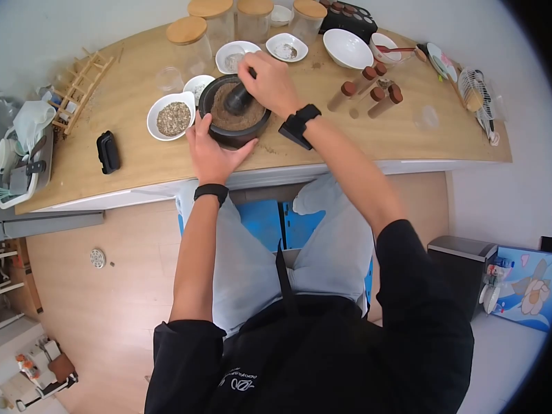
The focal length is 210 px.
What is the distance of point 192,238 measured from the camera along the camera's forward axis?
11.68 inches

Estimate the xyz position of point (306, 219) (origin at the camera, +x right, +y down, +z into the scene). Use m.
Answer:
(0.147, 0.058, 1.027)

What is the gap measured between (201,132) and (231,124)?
0.068m

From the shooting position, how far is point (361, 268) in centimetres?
51.8

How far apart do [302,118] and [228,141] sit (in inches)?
6.30

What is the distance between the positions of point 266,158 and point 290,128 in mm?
125

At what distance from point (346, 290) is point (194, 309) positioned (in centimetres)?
39.5

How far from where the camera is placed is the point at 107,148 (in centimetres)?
38.9

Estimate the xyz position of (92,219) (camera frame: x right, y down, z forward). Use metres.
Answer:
(-1.212, 0.084, 1.021)

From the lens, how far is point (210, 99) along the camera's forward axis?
363 mm

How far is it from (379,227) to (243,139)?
288 mm

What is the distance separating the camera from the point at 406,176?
1.190m

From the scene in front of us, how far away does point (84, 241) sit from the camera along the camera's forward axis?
1033 mm

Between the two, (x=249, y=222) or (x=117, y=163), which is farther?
(x=249, y=222)

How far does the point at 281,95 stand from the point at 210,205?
219 millimetres

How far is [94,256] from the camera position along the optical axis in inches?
41.13

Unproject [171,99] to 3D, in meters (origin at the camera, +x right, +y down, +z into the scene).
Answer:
(-0.222, -0.240, 0.381)

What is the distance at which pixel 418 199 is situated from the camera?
1.340 metres

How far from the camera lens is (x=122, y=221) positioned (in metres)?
1.075
